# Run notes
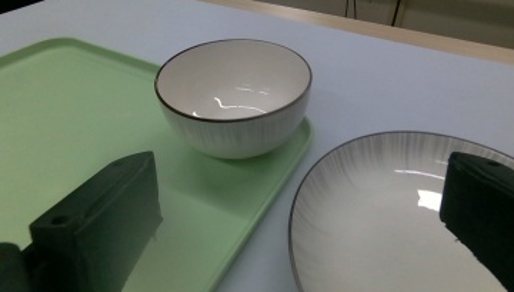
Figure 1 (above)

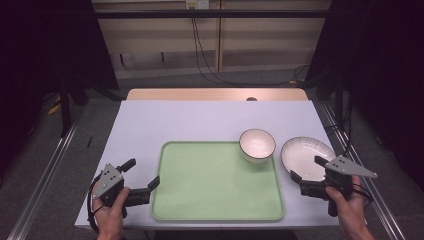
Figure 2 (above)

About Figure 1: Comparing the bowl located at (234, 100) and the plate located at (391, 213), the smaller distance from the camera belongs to the plate.
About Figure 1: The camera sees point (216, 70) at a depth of 0.276 m.
